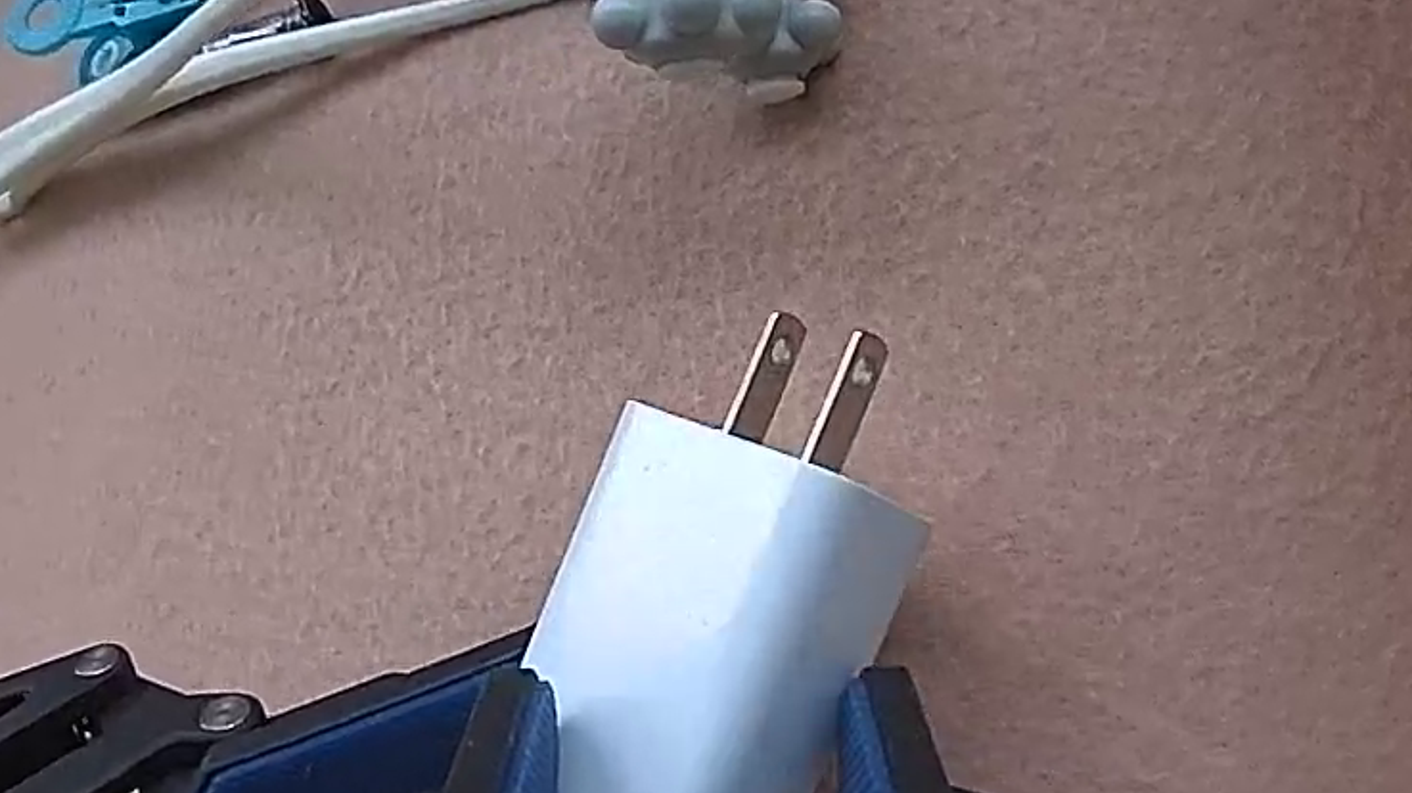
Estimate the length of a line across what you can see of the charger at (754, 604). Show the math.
Physical size: about 3.5 cm
Edges: (574, 533), (878, 654)
Apparent size = sqrt((878 - 574)^2 + (654 - 533)^2) = 327 px
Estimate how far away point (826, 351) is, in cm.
16.0
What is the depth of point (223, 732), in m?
0.129
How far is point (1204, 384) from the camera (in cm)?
13.6
